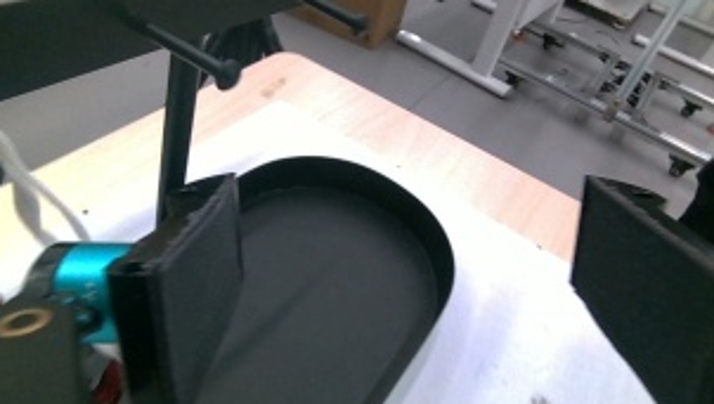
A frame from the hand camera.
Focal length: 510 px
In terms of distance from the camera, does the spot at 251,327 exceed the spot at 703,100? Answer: No
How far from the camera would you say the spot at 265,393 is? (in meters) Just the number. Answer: 0.26
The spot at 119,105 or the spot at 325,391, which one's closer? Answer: spot at 325,391
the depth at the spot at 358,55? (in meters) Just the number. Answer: 1.92
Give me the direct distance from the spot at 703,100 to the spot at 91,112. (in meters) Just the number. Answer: 2.31
